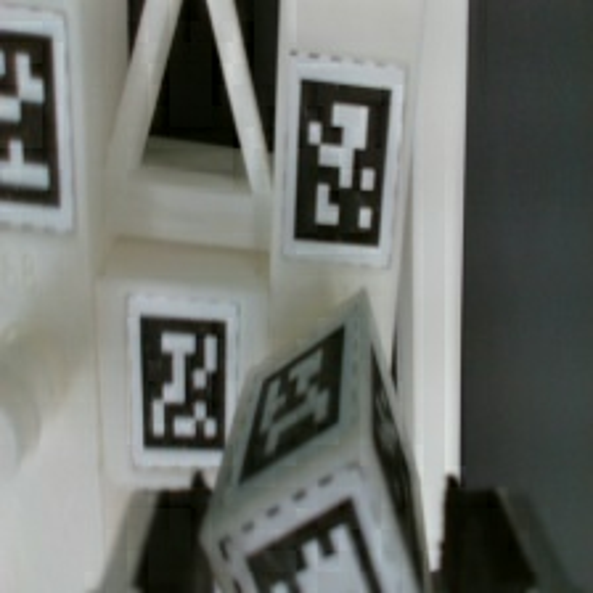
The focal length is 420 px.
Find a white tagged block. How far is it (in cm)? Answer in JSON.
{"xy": [316, 491], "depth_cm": 7.5}
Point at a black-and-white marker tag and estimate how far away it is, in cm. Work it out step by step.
Position in the image: (183, 353)
Endpoints: (133, 381), (234, 381)
Size in the image = 234 - 133 = 101 px
Actual size ≈ 2.6 cm
Depth = focal length * actual size / size in the image = 420 * 2.6 / 101 = 10.8 cm
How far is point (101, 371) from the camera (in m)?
0.107
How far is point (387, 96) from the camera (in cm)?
9.8
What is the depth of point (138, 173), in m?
0.108
